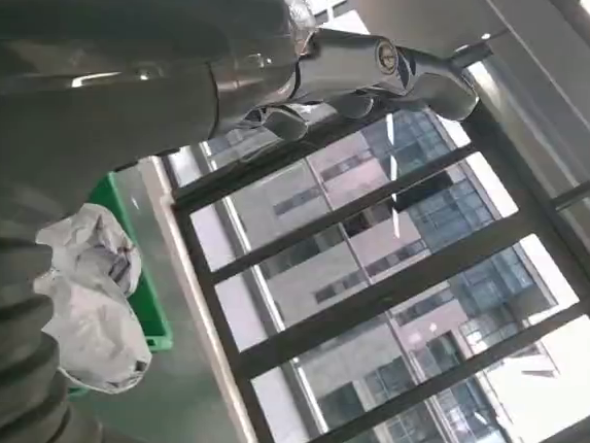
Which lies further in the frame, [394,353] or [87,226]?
[394,353]

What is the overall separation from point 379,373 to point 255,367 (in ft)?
2.447

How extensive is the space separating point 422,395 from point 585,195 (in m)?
1.549

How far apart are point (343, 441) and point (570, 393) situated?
1.296 m

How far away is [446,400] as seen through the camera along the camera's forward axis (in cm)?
241.6

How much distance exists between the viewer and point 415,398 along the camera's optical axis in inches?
96.42

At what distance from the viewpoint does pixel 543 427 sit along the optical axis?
2221 mm

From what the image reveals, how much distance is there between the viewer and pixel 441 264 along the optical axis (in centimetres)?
267.1

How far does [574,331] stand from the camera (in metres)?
2.308

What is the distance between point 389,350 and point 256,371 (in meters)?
0.811

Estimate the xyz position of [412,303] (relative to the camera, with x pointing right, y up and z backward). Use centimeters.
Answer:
(72.4, -50.5, -265.0)

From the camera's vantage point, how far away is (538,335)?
7.723 feet

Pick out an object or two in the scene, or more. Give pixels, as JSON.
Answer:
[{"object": "bin", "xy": [141, 272]}]

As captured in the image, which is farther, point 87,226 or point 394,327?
point 394,327

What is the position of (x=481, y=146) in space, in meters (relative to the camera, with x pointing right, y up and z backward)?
(1.263, 0.508, -2.854)

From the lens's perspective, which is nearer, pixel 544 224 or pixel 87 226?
pixel 87 226

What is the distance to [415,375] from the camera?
250.1 centimetres

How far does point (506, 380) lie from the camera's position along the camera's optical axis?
2.352 meters
